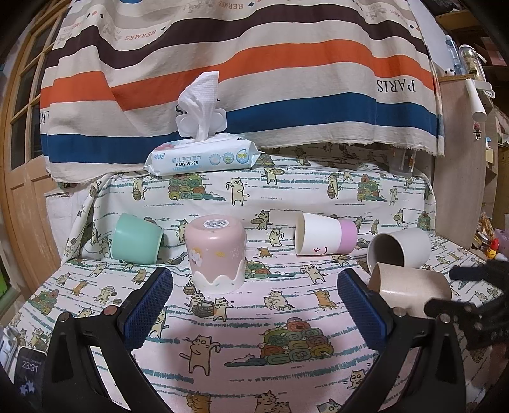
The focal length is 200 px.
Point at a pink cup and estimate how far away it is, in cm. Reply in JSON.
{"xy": [214, 238], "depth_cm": 23.3}
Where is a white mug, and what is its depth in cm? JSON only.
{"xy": [407, 247], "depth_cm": 21.3}
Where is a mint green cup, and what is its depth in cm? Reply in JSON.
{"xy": [136, 238], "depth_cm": 29.8}
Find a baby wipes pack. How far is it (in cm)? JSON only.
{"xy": [225, 151], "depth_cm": 33.6}
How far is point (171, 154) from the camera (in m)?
0.316
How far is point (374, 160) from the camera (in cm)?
52.7
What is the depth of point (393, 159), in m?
0.418
